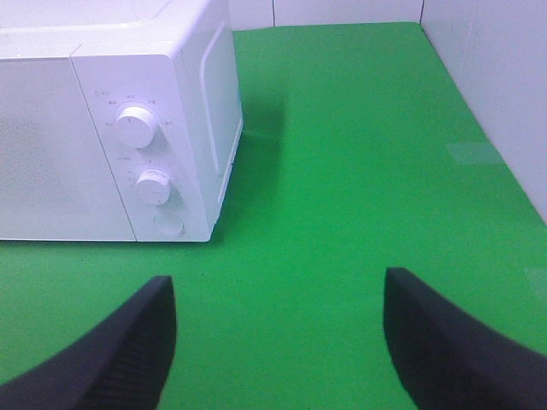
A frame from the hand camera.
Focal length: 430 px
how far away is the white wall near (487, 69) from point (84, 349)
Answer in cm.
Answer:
75.4
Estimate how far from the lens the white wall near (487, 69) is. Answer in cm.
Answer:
69.0
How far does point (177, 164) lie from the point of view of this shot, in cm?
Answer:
44.6
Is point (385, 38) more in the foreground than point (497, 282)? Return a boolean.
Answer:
false
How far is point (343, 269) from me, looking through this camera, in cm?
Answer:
49.2
